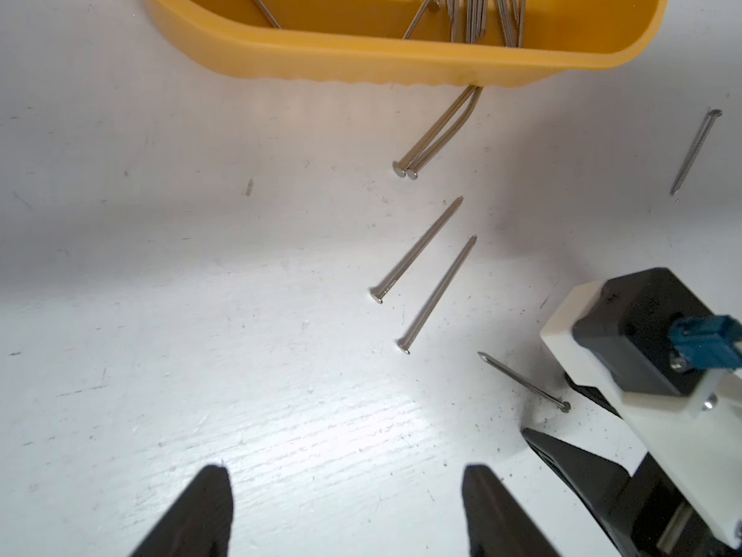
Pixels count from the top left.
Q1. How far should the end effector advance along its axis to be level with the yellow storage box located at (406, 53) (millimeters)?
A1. 97 millimeters in the pointing direction.

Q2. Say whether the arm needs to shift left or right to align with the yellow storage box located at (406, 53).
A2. Right for the yellow storage box located at (406, 53).

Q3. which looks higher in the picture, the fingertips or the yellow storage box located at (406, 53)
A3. In the picture, the yellow storage box located at (406, 53) appears higher than the fingertips.

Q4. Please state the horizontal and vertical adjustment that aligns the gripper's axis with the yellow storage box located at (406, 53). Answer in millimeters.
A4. You'd move 19 millimeters to the right and 81 millimeters up.

